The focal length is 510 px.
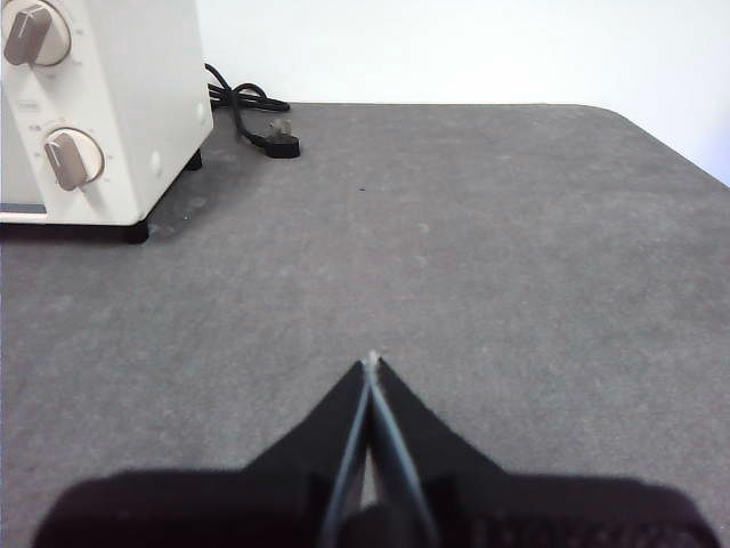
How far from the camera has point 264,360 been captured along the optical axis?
0.976ft

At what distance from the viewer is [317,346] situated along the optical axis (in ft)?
1.016

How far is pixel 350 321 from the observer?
330 mm

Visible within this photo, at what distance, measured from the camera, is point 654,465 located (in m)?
0.250

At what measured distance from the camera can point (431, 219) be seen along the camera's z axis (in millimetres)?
452

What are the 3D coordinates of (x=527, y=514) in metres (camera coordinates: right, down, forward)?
(0.016, 0.025, 0.053)

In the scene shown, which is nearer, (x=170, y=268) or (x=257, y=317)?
(x=257, y=317)

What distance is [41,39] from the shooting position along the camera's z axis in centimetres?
28.8

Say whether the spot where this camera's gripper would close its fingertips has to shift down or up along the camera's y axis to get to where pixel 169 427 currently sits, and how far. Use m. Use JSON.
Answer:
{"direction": "down", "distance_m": 0.051}

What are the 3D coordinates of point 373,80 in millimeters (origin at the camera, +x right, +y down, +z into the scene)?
(-1, -272, 731)

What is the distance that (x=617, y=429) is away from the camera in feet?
0.879

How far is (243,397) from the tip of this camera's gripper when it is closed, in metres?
0.161

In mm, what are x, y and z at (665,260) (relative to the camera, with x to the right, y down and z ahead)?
(231, -9, 409)

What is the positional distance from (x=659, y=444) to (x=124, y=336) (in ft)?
0.989

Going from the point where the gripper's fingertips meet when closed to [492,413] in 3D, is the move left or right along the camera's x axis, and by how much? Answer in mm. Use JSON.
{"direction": "right", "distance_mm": 62}

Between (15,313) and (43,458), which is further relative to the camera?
(15,313)

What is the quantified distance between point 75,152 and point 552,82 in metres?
0.645

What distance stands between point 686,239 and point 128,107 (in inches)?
17.61

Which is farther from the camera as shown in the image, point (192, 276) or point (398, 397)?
point (192, 276)

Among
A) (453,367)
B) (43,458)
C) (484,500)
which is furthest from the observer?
(453,367)

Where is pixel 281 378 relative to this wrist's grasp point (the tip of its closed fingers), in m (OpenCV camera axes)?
(-0.052, 0.033, 0.153)

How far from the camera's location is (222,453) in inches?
9.66

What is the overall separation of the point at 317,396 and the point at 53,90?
241 mm

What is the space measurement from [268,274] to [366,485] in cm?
18.3

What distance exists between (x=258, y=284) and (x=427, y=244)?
0.458ft

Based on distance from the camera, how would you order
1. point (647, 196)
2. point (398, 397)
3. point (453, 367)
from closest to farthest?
1. point (398, 397)
2. point (453, 367)
3. point (647, 196)

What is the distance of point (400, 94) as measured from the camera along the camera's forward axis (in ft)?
2.442
